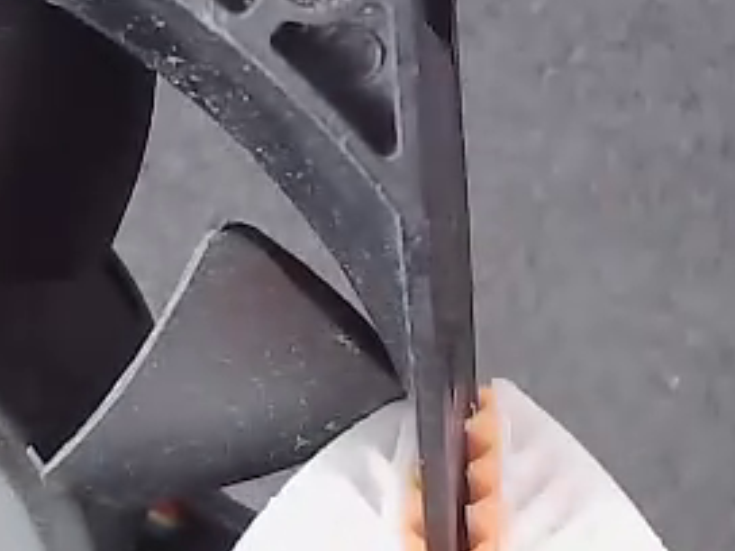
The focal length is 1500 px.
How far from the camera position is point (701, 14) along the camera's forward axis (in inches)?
8.98

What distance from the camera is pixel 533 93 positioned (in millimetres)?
238

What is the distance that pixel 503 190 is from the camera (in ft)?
0.799

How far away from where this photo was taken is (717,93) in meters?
0.230

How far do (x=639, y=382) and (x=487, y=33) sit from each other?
6.3 centimetres

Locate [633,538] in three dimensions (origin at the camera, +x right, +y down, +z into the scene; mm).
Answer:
(23, 23, 128)

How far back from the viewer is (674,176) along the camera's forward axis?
0.774 feet

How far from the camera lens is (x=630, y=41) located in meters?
0.232

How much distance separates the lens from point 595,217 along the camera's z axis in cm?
24.1

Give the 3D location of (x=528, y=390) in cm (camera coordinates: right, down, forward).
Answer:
(2.7, 2.0, 25.2)

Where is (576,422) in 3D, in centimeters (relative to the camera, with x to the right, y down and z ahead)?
(3.5, 2.5, 25.1)

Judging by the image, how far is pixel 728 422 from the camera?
24.4 cm

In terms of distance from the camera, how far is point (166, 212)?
260mm
